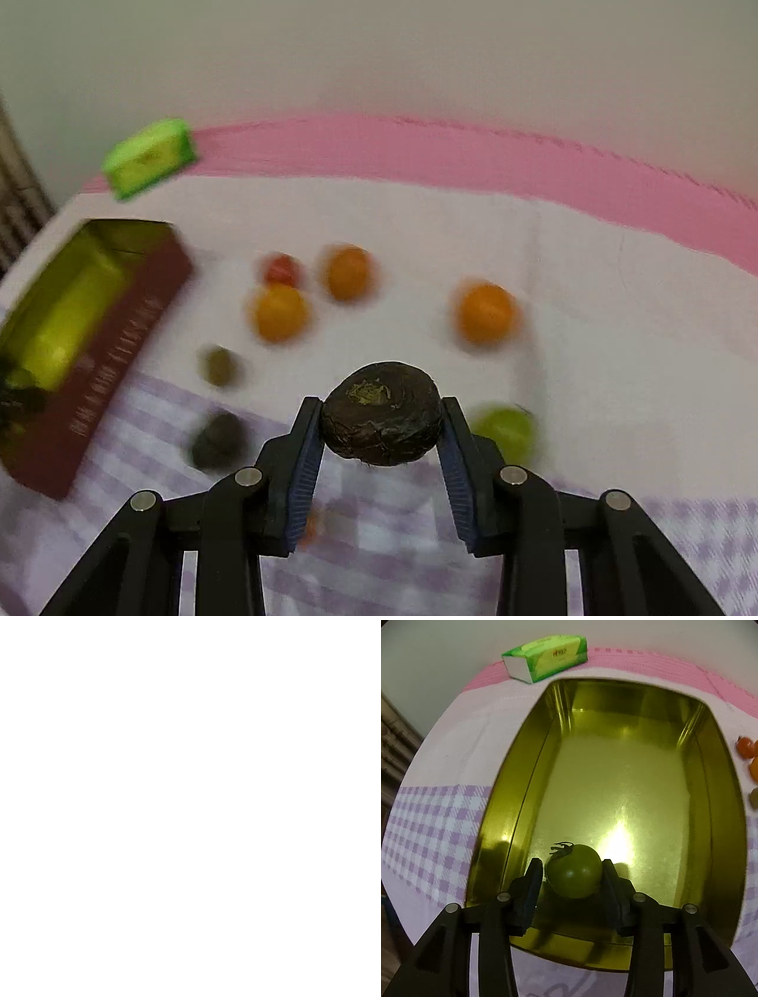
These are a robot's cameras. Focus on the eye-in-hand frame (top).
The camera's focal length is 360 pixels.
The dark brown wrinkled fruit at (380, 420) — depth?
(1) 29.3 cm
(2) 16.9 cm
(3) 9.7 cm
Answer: 3
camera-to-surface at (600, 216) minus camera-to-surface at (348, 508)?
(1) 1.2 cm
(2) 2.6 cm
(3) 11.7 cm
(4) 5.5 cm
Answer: 3
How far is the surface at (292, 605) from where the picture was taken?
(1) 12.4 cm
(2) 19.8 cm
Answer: 1
